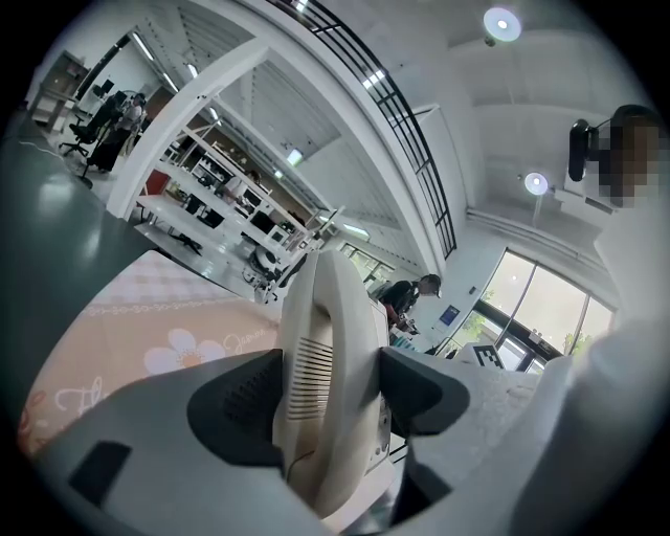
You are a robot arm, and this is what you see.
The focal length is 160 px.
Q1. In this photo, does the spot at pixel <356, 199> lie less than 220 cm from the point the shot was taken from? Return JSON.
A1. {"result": false}

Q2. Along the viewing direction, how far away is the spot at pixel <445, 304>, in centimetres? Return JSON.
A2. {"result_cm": 303.2}

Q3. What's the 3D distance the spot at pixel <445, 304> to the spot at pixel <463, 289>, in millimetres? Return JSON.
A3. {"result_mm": 533}

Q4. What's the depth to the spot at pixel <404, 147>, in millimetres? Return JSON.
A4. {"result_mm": 1981}

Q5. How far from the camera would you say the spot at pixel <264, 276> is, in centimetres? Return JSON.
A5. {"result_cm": 176.5}

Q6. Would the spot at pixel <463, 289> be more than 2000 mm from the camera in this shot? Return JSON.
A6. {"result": true}

